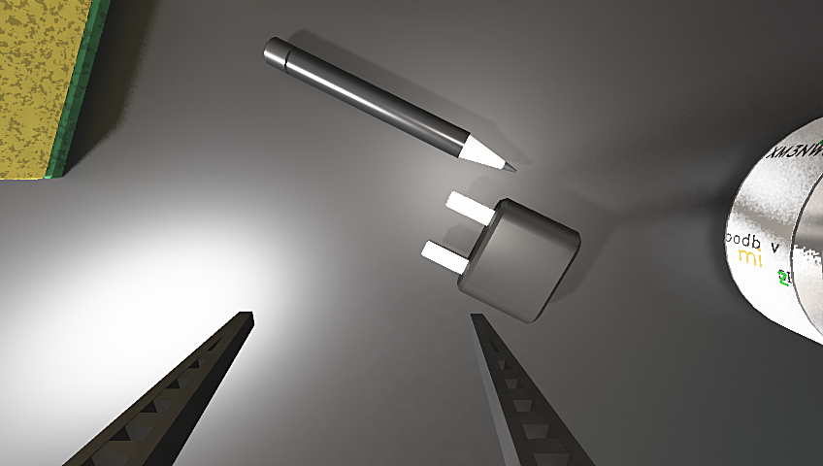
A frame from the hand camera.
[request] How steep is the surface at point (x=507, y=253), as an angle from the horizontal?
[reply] 0 degrees.
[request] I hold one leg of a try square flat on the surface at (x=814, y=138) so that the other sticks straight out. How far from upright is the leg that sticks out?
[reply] 90 degrees.
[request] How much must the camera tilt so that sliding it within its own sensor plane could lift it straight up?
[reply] 78 degrees.
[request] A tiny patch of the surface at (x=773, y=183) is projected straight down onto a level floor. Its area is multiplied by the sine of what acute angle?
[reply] 0 degrees.
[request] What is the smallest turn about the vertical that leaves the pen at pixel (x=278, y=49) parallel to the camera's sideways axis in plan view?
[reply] 26 degrees.
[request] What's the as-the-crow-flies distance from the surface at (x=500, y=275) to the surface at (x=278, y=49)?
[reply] 0.12 m.
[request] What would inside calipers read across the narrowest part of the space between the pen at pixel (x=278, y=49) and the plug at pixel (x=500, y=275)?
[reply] 0.01 m.
